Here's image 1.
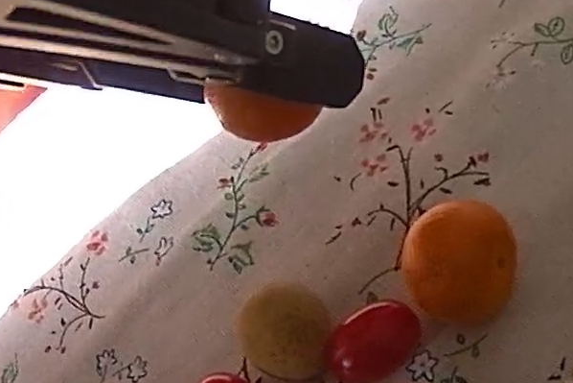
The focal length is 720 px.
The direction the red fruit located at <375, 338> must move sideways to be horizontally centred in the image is left.
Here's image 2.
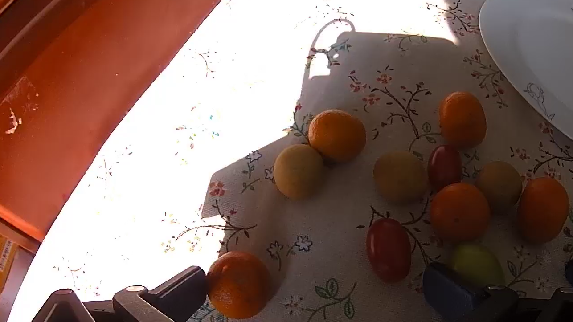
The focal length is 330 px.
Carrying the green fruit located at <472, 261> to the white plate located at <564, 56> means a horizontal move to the right in the frame.
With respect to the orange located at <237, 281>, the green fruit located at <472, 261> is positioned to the right in the frame.
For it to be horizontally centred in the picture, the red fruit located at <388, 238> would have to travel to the left.
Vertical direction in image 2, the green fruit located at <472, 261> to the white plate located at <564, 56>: up.
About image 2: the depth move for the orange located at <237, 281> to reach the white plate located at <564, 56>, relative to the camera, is farther
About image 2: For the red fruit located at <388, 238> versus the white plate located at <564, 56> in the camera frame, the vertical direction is down.
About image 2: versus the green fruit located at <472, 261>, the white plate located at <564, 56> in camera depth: farther
